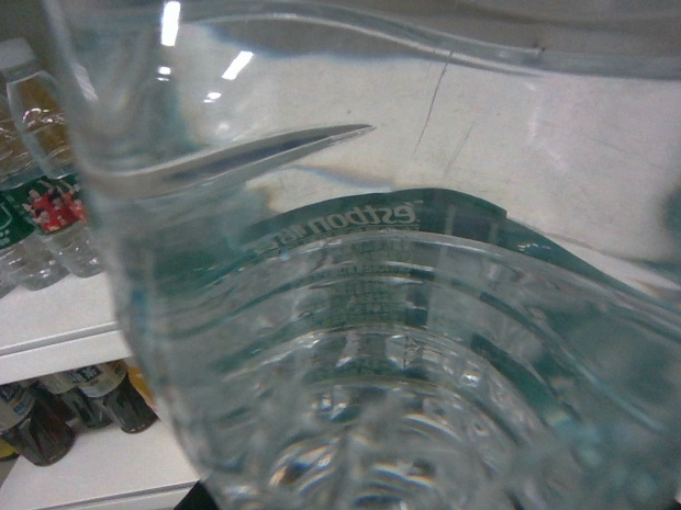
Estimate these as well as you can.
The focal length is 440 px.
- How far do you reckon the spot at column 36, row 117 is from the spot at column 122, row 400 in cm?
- 42.5 centimetres.
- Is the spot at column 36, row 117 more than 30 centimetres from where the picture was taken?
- Yes.
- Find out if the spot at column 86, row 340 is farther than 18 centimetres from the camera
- Yes.
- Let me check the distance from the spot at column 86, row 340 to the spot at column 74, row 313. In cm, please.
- 5.0 centimetres.
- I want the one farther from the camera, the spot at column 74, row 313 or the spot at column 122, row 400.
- The spot at column 122, row 400.
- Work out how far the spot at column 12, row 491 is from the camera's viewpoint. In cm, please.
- 65.5 centimetres.
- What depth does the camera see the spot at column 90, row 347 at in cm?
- 40.4 centimetres.
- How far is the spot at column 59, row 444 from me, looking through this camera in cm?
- 67.3 centimetres.
